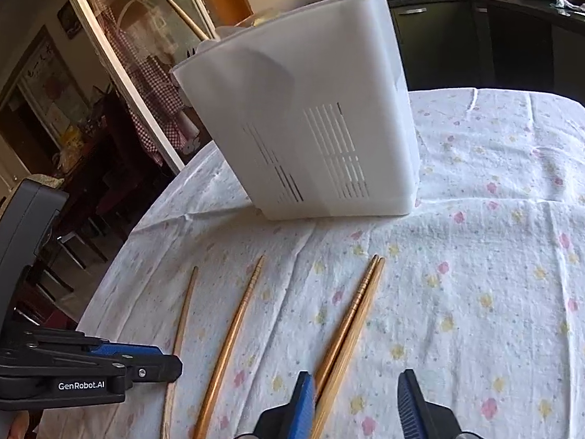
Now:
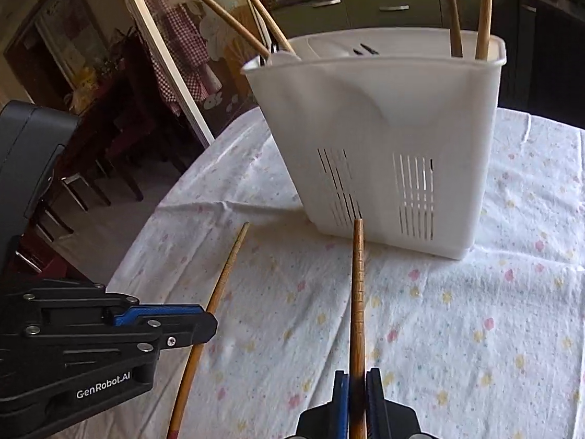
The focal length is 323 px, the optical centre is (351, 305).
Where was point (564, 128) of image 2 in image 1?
[512, 93]
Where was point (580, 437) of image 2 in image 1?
[581, 375]
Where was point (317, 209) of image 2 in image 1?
[259, 193]
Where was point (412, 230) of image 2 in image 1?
[347, 190]
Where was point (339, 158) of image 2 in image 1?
[260, 129]
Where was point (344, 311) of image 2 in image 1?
[288, 282]
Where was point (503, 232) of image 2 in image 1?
[450, 182]
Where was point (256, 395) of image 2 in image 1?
[204, 379]
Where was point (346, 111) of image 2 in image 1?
[253, 79]
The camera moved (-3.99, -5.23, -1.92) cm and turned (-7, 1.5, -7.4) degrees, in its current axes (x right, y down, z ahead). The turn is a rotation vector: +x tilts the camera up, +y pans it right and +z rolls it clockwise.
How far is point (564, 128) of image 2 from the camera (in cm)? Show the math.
Match in image 1: (512, 93)
Lens distortion: too large to triangulate
Depth ≈ 30.2 cm
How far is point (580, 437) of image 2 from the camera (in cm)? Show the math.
Match in image 1: (581, 375)
Lens distortion: too large to triangulate
Depth ≈ 15.8 cm
